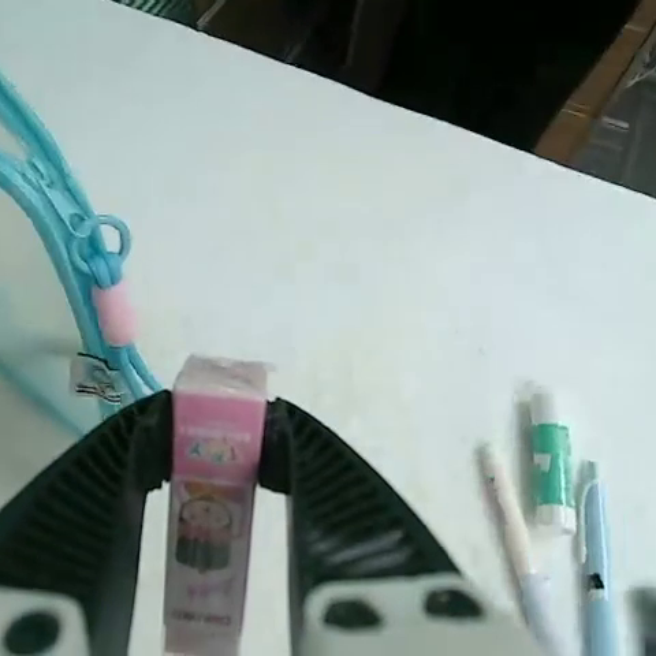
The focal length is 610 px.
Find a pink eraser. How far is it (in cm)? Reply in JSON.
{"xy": [212, 525], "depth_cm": 13.4}
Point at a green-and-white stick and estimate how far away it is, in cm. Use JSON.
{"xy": [547, 472], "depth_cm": 36.1}
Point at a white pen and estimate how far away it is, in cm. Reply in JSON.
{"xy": [510, 540], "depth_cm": 34.9}
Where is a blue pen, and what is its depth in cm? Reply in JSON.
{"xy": [599, 576], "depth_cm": 34.1}
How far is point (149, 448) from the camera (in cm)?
12.0
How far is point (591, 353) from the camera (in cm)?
40.9
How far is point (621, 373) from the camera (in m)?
0.403
